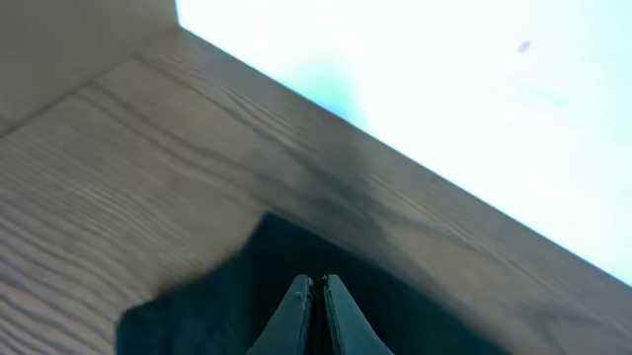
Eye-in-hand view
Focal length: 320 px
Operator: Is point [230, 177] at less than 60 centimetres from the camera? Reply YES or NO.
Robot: YES.
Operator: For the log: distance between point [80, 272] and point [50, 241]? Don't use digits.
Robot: Four centimetres.
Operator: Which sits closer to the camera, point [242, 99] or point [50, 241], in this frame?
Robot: Point [50, 241].
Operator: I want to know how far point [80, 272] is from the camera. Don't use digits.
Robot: Twenty-five centimetres.
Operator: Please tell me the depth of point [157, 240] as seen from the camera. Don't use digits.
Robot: Twenty-eight centimetres.
